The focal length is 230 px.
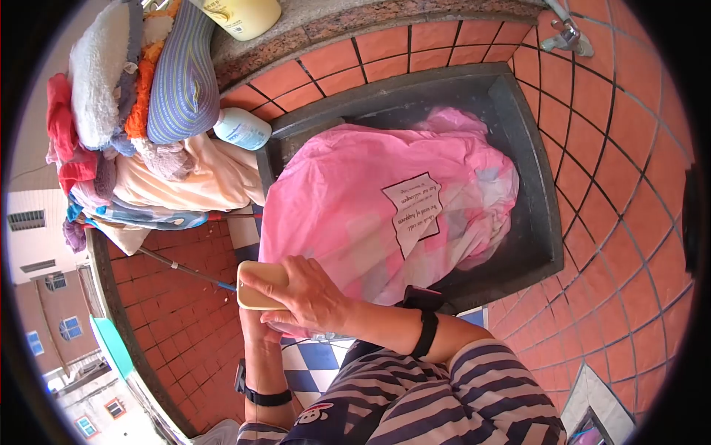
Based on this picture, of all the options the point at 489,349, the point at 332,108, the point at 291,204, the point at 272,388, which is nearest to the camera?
the point at 489,349

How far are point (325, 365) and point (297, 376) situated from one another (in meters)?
0.256

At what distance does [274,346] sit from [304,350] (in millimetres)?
1218

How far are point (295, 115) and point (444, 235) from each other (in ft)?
1.512

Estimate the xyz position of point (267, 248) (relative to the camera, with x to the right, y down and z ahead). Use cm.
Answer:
(-14.8, 4.5, 37.1)

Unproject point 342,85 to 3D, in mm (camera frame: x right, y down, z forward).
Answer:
(-25, -304, 443)

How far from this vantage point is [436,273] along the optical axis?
0.493 metres

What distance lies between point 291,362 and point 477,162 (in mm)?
1579

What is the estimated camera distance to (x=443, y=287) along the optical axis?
53.6 cm

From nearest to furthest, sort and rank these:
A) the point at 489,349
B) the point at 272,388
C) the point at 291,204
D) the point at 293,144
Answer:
the point at 489,349, the point at 272,388, the point at 291,204, the point at 293,144

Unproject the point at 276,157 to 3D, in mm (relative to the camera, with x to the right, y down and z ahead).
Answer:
(-206, -172, 568)

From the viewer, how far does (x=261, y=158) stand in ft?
1.698

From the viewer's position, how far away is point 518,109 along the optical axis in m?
0.397

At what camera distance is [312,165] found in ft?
1.466

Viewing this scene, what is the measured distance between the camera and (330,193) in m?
0.428

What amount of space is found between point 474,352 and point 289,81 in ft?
1.852

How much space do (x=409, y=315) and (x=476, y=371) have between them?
133mm

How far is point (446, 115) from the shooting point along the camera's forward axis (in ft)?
1.703

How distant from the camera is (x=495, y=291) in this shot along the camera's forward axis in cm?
44.7

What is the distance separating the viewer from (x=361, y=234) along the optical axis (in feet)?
1.368

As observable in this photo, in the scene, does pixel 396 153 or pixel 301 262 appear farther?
pixel 396 153

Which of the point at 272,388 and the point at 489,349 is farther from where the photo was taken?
the point at 272,388

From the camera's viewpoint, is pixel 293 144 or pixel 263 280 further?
pixel 293 144
